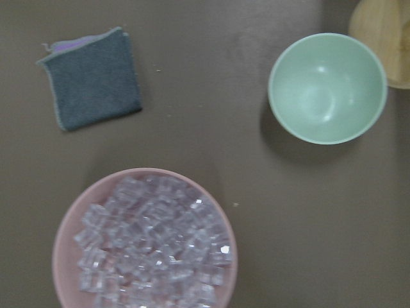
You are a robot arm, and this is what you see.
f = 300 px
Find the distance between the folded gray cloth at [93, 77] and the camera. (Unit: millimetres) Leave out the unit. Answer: 431
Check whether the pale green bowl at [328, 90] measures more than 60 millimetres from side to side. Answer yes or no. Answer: yes
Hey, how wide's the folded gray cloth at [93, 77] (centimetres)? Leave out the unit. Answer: 12.8
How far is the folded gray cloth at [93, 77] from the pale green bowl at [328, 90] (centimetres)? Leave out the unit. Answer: 33.1
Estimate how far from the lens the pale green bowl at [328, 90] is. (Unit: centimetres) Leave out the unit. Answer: 39.7
